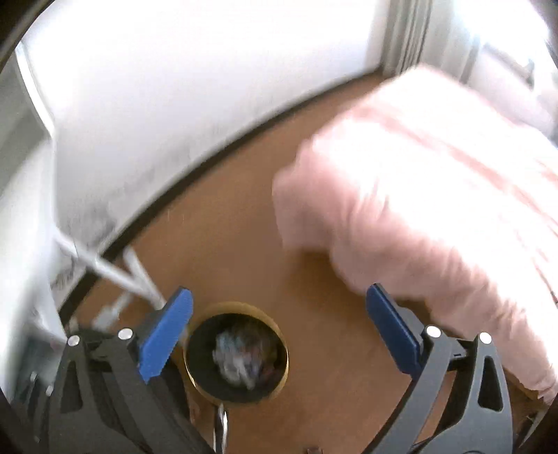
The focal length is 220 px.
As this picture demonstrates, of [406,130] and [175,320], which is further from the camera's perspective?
[406,130]

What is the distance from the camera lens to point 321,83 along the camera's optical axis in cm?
123.8

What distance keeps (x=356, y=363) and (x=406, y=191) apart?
573 mm

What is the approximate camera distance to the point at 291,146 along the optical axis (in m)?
1.140

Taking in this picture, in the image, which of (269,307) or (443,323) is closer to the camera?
(443,323)

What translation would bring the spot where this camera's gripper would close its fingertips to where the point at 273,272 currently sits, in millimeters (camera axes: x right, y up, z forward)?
(-24, -122, 659)

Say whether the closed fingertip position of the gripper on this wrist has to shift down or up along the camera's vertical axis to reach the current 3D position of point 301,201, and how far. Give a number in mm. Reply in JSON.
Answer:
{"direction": "up", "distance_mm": 102}

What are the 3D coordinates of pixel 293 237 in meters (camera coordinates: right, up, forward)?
(0.040, -0.021, 0.606)

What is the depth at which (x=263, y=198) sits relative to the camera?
3.175 feet

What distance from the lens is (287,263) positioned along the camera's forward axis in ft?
2.635

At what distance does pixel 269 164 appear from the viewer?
1.074 meters

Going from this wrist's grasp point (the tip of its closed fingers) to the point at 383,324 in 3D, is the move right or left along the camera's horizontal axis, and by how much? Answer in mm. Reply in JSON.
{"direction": "right", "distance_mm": 51}

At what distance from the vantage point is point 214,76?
692mm

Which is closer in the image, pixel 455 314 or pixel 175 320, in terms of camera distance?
pixel 175 320

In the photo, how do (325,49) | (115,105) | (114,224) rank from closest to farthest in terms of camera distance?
1. (115,105)
2. (114,224)
3. (325,49)

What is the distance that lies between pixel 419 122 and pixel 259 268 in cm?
80.7

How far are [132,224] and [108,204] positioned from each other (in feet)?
0.577

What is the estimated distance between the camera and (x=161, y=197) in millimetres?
916

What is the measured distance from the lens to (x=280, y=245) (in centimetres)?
84.2

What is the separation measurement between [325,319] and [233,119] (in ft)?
3.191

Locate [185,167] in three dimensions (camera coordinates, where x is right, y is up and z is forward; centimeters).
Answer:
(-44.7, 29.7, 91.5)

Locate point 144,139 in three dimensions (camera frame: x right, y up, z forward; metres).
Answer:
(-0.522, 0.347, 0.654)

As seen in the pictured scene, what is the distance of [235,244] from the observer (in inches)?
33.82

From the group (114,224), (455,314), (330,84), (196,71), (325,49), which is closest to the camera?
(455,314)

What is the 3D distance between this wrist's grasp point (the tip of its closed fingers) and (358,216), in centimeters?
33.1

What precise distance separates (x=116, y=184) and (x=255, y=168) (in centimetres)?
68.1

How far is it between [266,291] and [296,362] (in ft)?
0.922
